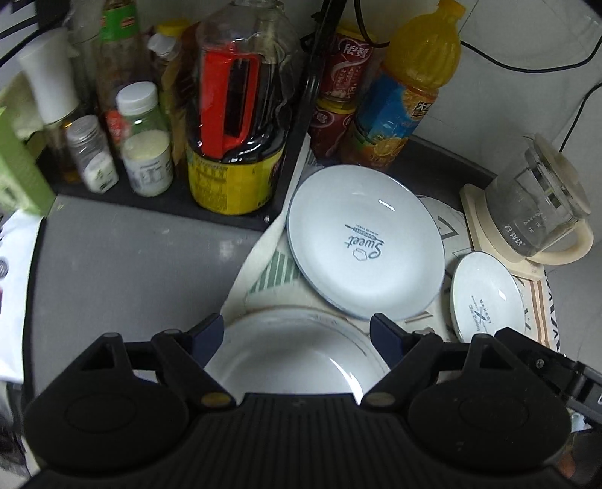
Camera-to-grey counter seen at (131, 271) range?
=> around 268 millimetres
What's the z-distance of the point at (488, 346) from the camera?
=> around 78 millimetres
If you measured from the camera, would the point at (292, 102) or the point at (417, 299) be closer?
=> the point at (292, 102)
